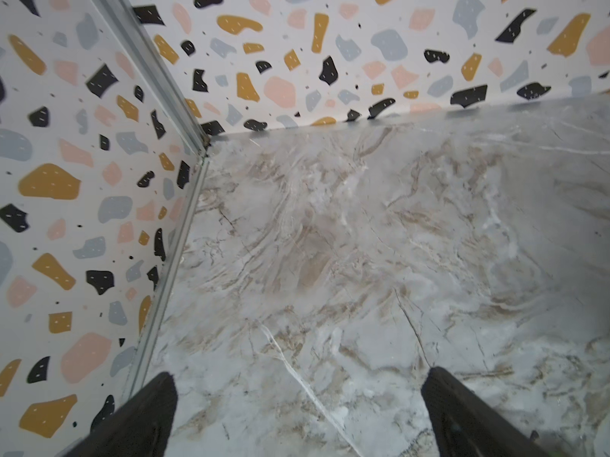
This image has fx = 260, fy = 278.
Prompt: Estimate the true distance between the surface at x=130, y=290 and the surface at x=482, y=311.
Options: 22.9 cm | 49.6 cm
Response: 49.6 cm

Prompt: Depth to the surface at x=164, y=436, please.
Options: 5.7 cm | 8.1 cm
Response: 8.1 cm

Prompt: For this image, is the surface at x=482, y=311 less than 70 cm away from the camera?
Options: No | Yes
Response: Yes

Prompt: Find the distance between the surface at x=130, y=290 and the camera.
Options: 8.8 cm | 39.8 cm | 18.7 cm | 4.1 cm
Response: 39.8 cm

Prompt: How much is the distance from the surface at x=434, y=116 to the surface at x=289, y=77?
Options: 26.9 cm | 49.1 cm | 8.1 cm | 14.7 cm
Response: 26.9 cm

